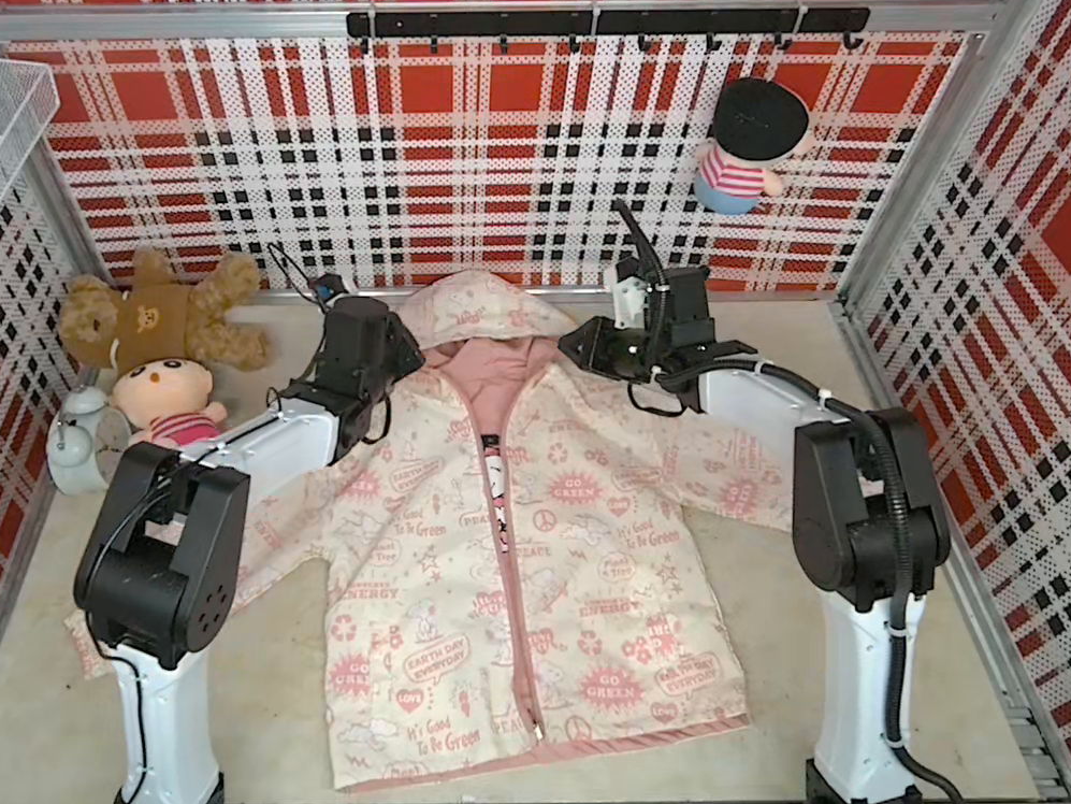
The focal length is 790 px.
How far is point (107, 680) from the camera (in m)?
0.855
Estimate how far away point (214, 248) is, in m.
1.208
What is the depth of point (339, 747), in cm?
80.1
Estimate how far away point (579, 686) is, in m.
0.857
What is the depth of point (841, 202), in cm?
115.3
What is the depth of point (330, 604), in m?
0.903
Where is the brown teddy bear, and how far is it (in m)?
(157, 316), 1.091 m
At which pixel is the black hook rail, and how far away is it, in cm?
(503, 26), 90.4 cm
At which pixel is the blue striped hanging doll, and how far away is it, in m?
(756, 121), 0.940 m
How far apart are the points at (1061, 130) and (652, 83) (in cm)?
44.9
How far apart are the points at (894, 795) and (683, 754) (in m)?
0.216
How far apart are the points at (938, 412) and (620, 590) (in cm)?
53.2
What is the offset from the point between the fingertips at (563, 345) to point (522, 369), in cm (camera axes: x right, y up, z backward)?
-4.4, -3.1, -10.0
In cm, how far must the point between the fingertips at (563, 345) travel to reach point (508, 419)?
12.7
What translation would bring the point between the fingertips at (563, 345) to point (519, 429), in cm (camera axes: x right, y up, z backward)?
-5.4, -11.2, -4.0
